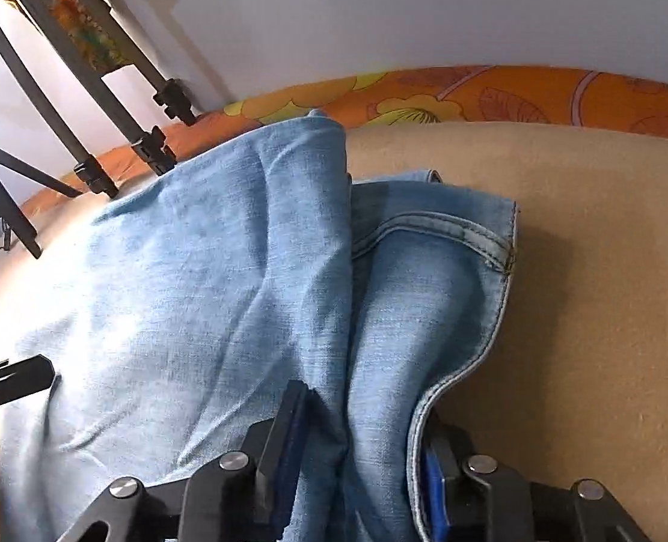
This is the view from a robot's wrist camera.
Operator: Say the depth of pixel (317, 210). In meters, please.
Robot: 0.13
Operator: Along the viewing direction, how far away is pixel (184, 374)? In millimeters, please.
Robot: 133
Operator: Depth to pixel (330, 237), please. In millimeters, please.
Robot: 128
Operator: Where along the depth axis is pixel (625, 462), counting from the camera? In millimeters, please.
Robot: 74
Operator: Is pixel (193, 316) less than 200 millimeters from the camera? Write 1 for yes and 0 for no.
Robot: 1
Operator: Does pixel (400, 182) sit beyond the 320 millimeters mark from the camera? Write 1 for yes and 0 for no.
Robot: 0
